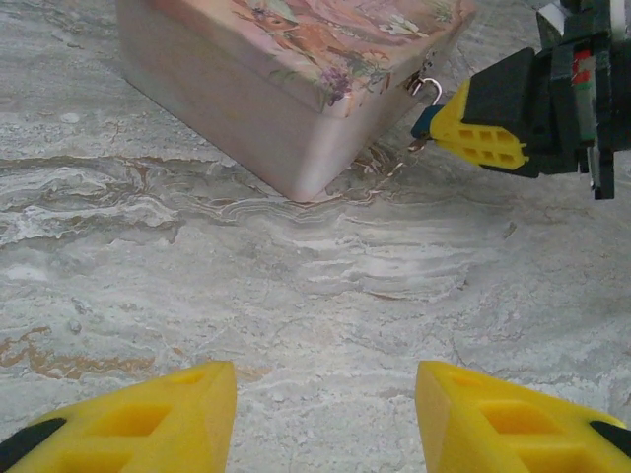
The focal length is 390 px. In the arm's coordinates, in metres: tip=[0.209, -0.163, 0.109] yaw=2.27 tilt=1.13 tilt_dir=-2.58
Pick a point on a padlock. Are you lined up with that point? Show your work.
Padlock: at (424, 120)
Going straight down, the gripper lands at: (263, 452)
Offset right in the image ≈ 0.087 m
Offset up in the image ≈ 0.205 m
Image right, in the arm's axes = (cos(yaw), sin(yaw)) = (cos(2.27), sin(2.27)) = (-0.644, 0.765)
Image up, in the arm's axes = (-sin(yaw), cos(yaw)) = (-0.765, -0.644)
Move = offset right × image right + offset up × image up = 0.087 × (-0.644, 0.765) + 0.205 × (-0.765, -0.644) = (-0.213, -0.065) m
New position = tip + move = (0.209, -0.163) + (-0.213, -0.065) = (-0.004, -0.228) m
Distance to move = √((-0.213)² + (-0.065)²) = 0.223 m
Lined up (within 0.02 m)? 0.223 ≥ 0.02, so no
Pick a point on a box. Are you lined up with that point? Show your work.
Box: at (257, 89)
Going straight down, the gripper lands at: (263, 452)
Offset right in the image ≈ -0.029 m
Offset up in the image ≈ 0.167 m
Image right, in the arm's axes = (cos(yaw), sin(yaw)) = (cos(2.27), sin(2.27)) = (-0.644, 0.765)
Image up, in the arm's axes = (-sin(yaw), cos(yaw)) = (-0.765, -0.644)
Move = offset right × image right + offset up × image up = -0.029 × (-0.644, 0.765) + 0.167 × (-0.765, -0.644) = (-0.109, -0.130) m
New position = tip + move = (0.209, -0.163) + (-0.109, -0.130) = (0.100, -0.293) m
Distance to move = √((-0.109)² + (-0.130)²) = 0.170 m
Lined up (within 0.02 m)? 0.170 ≥ 0.02, so no
